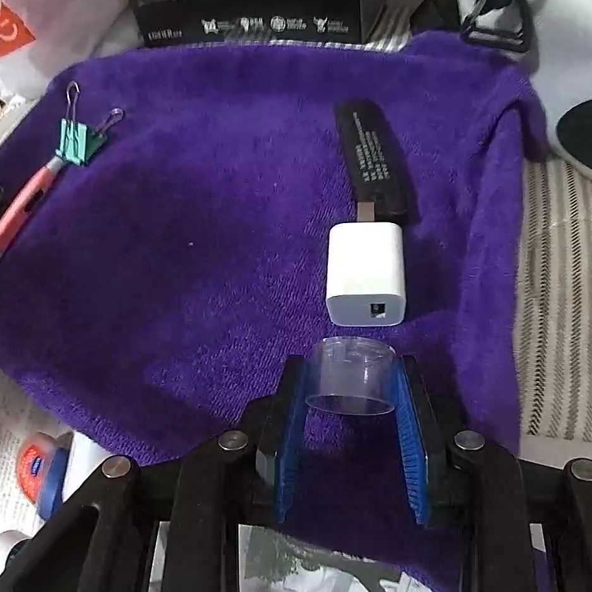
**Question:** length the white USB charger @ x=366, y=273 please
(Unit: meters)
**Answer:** 0.037 meters

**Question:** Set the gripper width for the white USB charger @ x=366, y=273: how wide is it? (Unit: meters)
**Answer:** 0.025 meters

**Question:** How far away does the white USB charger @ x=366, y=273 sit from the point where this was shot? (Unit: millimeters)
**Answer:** 124 millimeters

